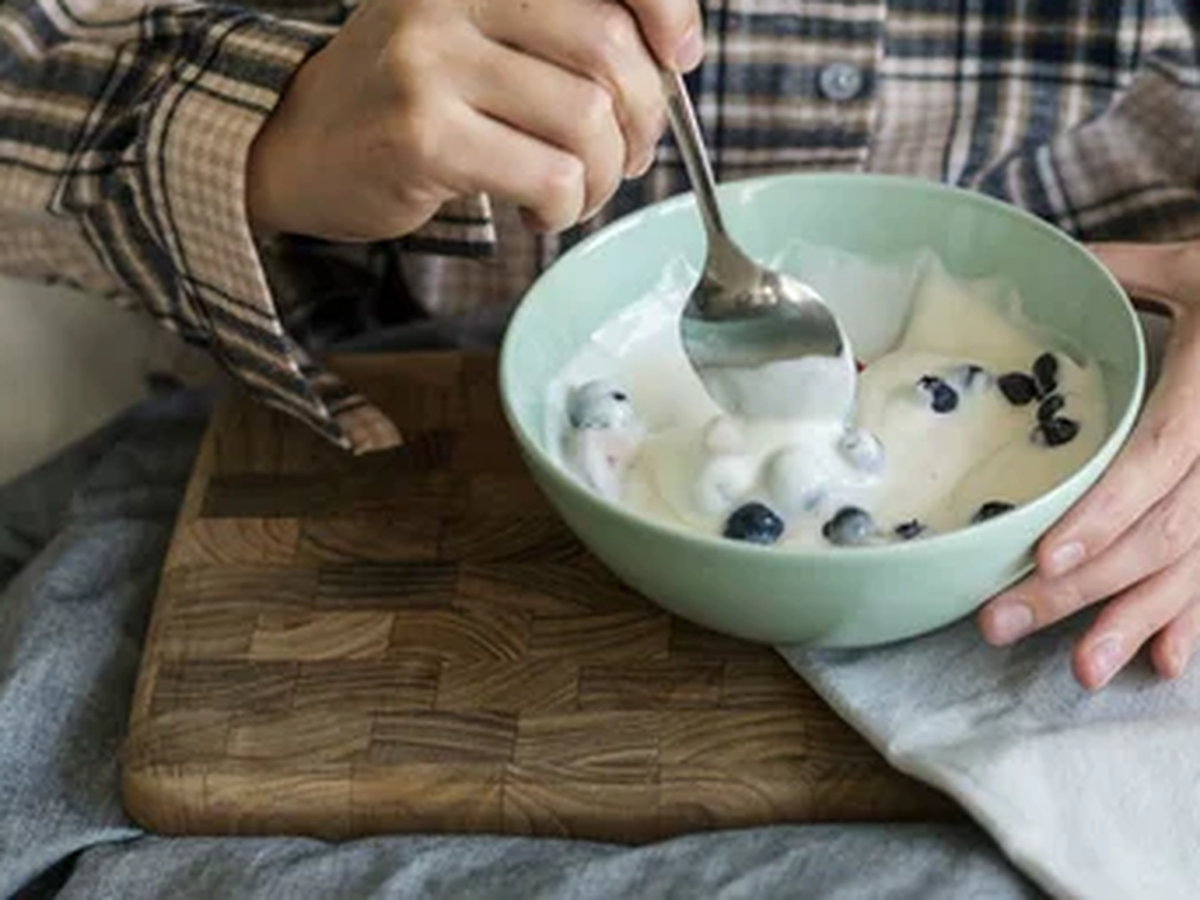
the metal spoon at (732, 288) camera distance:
0.722m
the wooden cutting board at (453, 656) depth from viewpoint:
0.726m
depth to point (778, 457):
0.701m
